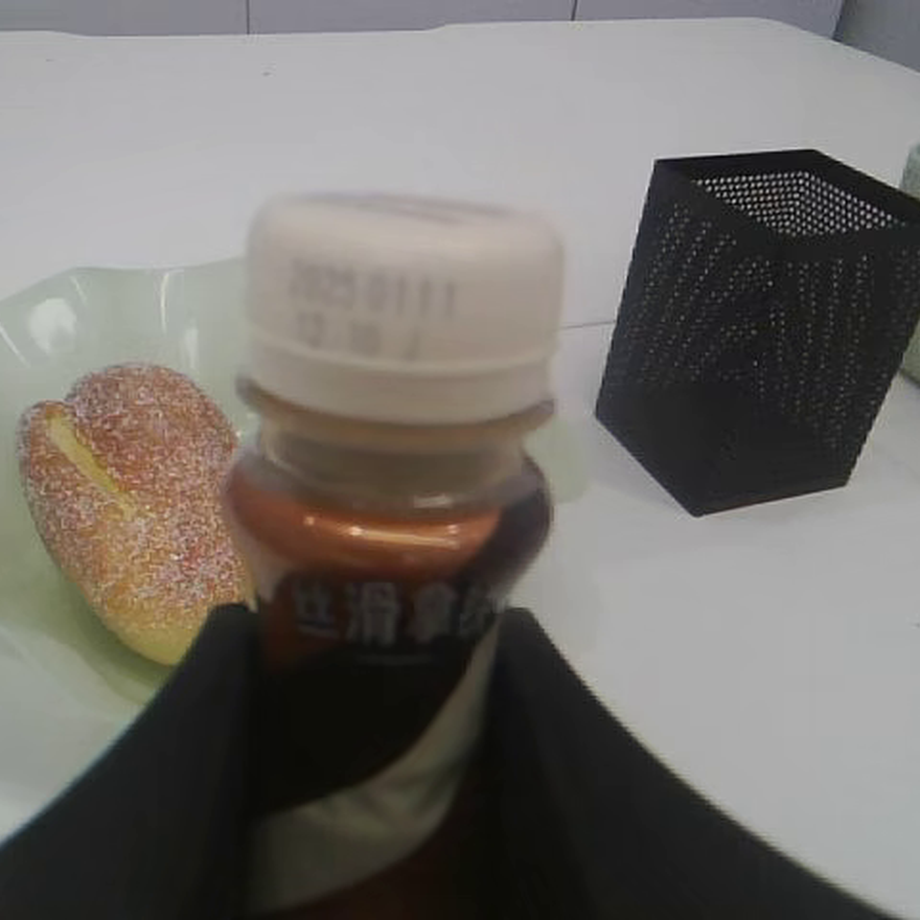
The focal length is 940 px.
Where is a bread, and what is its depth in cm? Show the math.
Position in the image: (125, 460)
Opposite edges: (62, 566), (233, 433)
Apparent size = sqrt((233 - 62)**2 + (566 - 433)**2) = 217 px
True size ~ 5.9 cm
Depth = focal length * true size / apparent size = 940 * 5.9 / 217 = 25.6 cm
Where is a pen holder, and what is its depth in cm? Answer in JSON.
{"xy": [784, 269], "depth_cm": 28.9}
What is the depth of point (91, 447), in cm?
26.2
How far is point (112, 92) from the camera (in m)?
0.730
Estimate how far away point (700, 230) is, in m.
0.315
